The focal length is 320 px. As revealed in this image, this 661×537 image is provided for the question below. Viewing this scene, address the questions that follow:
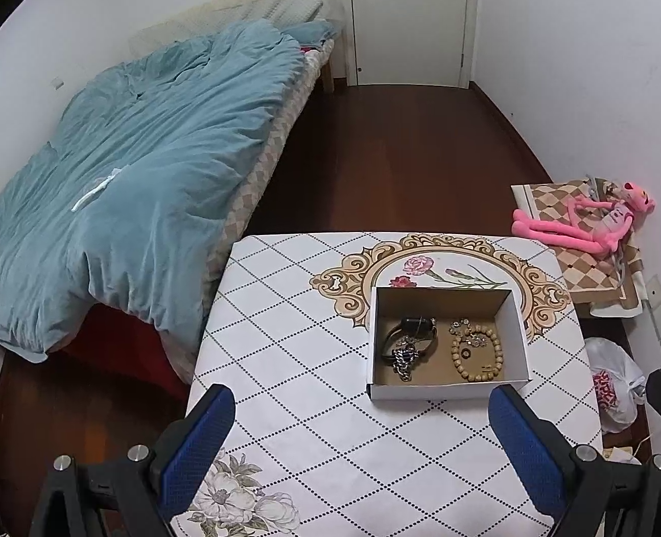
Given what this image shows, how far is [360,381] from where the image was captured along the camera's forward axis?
0.378 metres

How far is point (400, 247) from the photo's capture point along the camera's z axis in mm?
504

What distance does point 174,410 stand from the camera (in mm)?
836

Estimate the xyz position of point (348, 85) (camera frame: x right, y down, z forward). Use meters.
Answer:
(0.106, -1.459, 2.193)

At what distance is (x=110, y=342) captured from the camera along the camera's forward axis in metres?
0.537

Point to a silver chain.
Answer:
(406, 347)

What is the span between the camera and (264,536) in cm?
26.4

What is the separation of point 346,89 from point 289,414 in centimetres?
239.9

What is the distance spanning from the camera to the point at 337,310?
1.462 feet

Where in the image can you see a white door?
(409, 15)

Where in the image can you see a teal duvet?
(128, 163)

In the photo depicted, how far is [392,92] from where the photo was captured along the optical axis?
2057 millimetres

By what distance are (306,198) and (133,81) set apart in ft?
4.576

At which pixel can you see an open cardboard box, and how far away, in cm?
(515, 329), 32.8 cm

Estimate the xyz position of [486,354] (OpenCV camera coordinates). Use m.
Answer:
(0.208, 0.113, 0.371)

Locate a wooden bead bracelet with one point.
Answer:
(478, 355)

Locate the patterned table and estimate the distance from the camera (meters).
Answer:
[307,409], 0.363 meters

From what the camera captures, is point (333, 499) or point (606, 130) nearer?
point (333, 499)

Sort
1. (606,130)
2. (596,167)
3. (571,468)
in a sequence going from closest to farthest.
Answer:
1. (571,468)
2. (606,130)
3. (596,167)

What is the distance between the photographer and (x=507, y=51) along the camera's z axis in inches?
51.92

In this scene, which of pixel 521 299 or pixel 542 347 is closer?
pixel 542 347

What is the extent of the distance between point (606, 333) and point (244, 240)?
1.114 meters

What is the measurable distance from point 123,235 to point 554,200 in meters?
1.158
